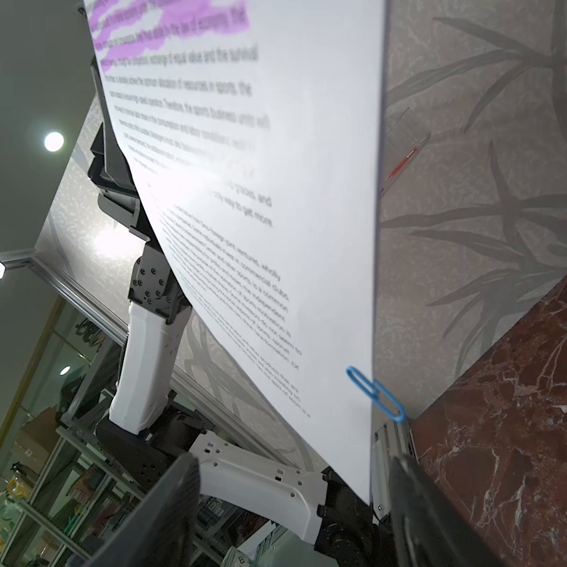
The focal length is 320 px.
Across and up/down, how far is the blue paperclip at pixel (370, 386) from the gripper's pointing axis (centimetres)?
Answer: 2.2 cm to the right, then 2.1 cm up
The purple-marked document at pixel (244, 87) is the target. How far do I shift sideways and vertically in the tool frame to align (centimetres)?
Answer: 1.2 cm to the left, then 9.3 cm up
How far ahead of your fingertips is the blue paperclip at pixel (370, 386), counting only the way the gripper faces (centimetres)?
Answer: around 1.0 cm
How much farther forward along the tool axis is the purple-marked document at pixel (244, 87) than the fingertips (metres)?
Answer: around 0.025 m
